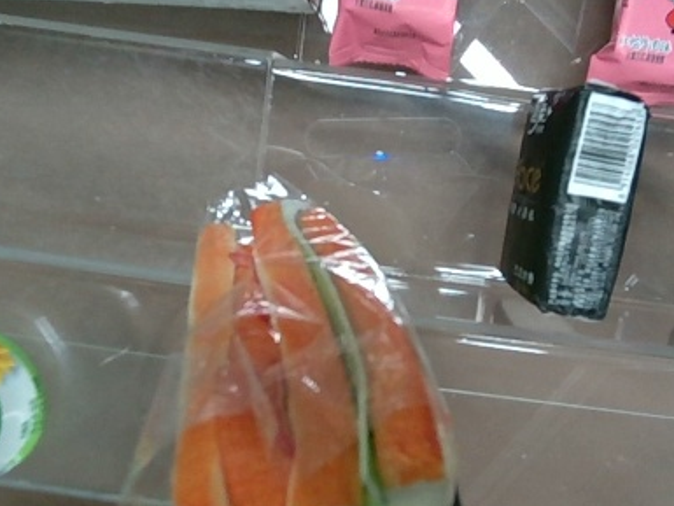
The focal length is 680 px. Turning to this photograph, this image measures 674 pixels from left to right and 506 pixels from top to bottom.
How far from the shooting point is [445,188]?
347mm

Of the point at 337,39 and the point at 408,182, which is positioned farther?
the point at 408,182

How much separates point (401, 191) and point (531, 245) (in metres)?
0.135

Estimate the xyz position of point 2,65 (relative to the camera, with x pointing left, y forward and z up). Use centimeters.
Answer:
(17.0, 35.5, 9.5)

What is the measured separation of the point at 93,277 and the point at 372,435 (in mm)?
128

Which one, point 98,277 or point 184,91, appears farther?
point 184,91

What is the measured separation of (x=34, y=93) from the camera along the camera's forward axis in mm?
355

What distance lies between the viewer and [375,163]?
348 mm

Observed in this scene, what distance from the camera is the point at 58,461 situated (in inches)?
8.87

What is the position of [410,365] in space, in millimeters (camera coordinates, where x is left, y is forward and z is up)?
(-14, 131, -22)

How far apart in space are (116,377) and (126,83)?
186 millimetres

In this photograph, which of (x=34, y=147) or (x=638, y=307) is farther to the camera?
(x=34, y=147)

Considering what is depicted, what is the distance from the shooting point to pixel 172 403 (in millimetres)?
141

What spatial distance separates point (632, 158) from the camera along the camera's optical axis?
20.4cm

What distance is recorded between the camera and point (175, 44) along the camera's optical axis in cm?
34.6

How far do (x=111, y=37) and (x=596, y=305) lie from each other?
0.874ft

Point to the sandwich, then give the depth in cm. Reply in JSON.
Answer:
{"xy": [307, 403], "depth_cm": 12.9}

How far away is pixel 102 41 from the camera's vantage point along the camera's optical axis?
0.346 m
